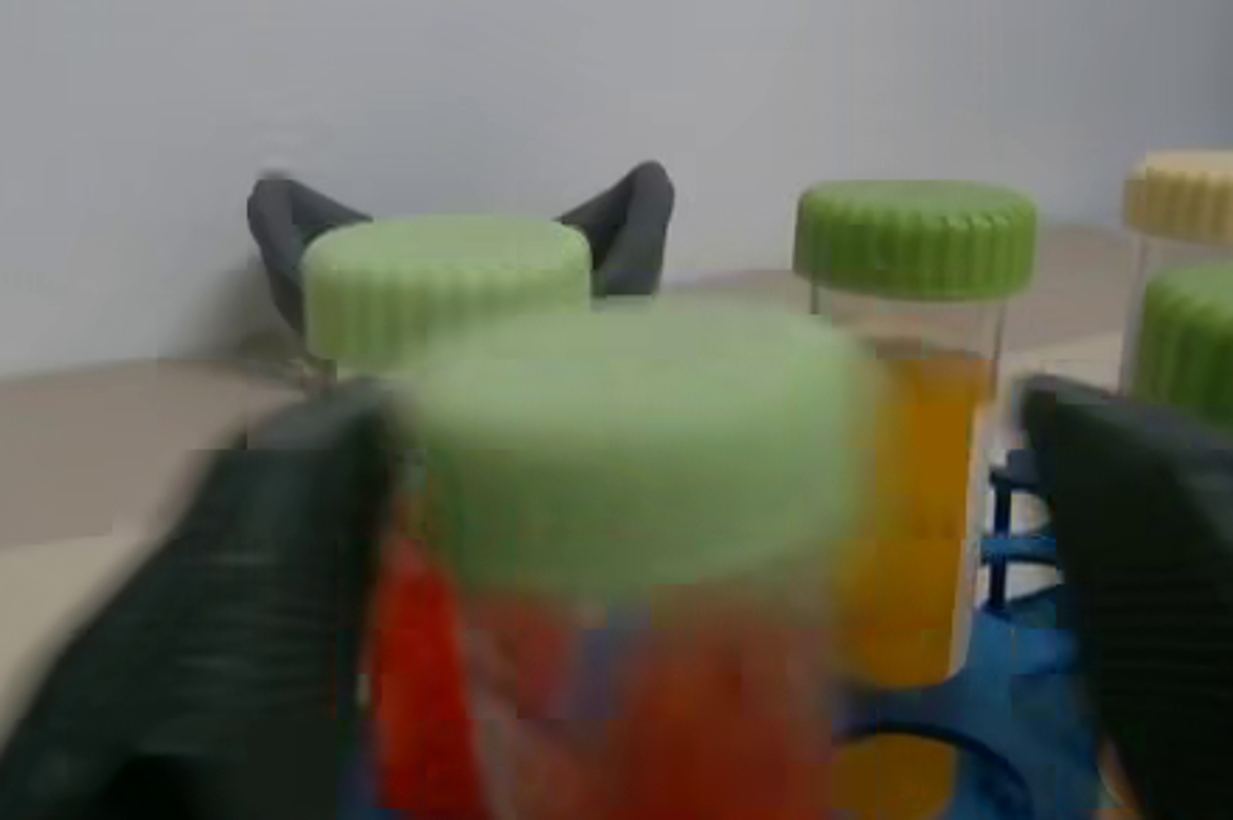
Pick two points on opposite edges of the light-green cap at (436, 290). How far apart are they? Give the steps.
Real size ≈ 3.2 cm
Edge pixels: (307, 305), (589, 273)
Size in pixels = √((589 - 307)² + (305 - 273)²) = 284 px
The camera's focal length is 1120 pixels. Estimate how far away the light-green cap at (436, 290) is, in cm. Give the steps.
Distance = focal length · real size / size in pixels = 1120 · 3.2 / 284 = 12.6 cm
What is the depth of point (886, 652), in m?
0.176
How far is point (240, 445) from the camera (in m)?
0.082
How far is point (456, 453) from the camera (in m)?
0.089
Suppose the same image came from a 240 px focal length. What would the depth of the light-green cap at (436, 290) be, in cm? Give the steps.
Distance = focal length · real size / size in pixels = 240 · 3.2 / 284 = 2.7 cm
